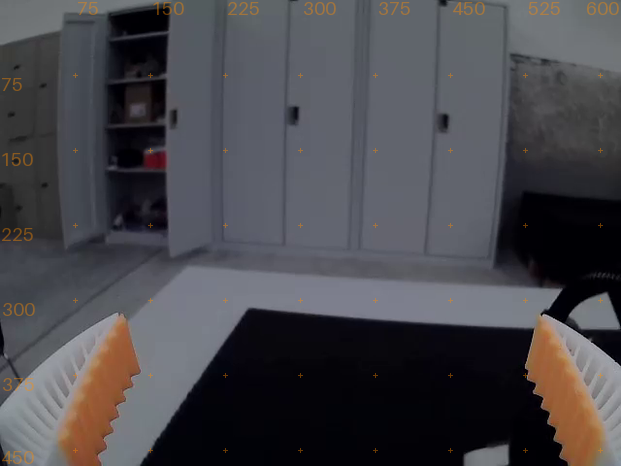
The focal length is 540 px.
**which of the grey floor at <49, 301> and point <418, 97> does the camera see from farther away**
Point <418, 97>

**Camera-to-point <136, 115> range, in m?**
About 3.69 meters

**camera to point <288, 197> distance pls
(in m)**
About 3.62 meters

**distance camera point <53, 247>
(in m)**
About 3.73 meters

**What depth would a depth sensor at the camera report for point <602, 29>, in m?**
About 3.35 meters

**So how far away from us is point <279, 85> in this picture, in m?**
About 3.43 meters

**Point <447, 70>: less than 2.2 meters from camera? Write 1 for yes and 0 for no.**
0

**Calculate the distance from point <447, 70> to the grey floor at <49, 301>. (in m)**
About 2.88 meters

